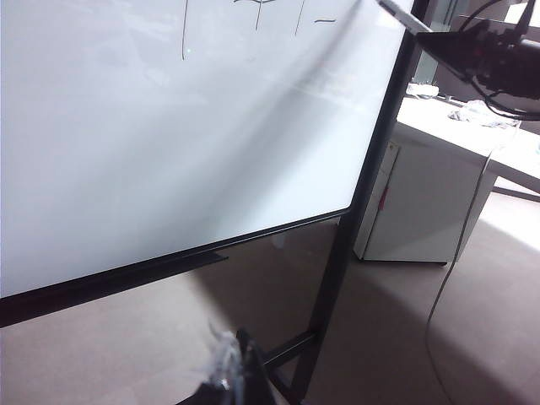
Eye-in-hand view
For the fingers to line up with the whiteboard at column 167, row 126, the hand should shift 11.3 centimeters left.
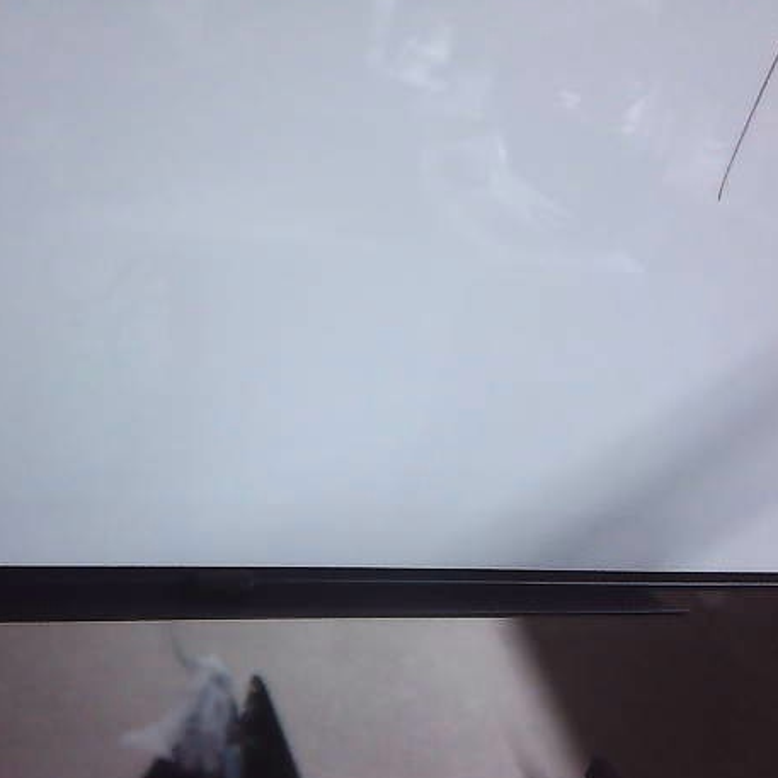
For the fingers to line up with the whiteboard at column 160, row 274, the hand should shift 6.2 centimeters left.
